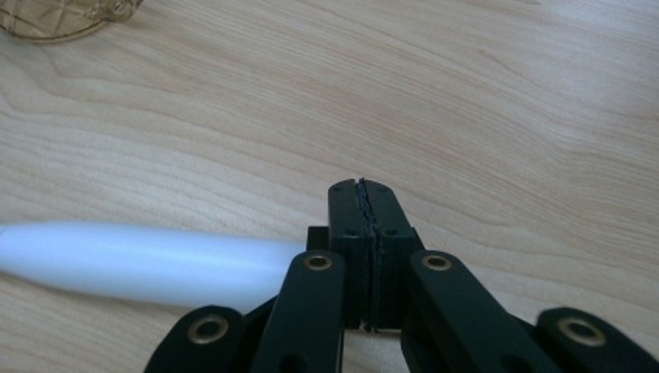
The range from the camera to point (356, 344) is 0.115 metres.
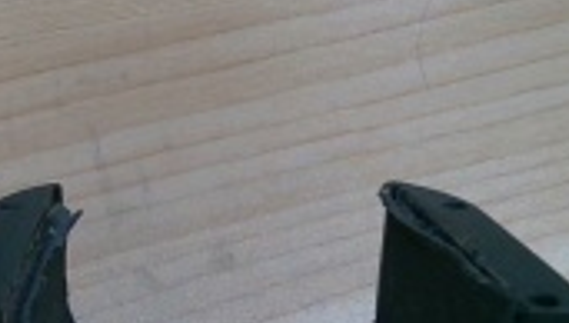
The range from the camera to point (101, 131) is 0.167 metres.
